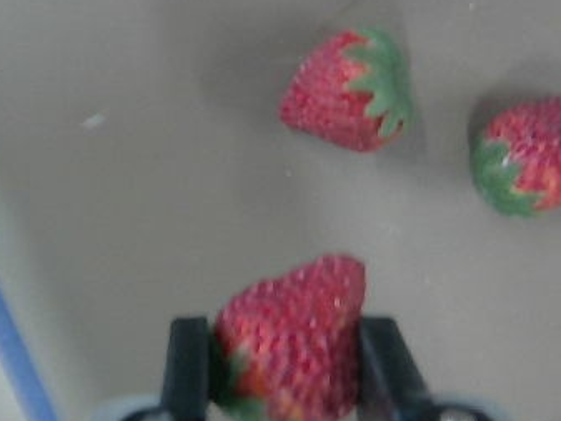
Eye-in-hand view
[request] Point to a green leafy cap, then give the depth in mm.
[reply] (257, 415), 146mm
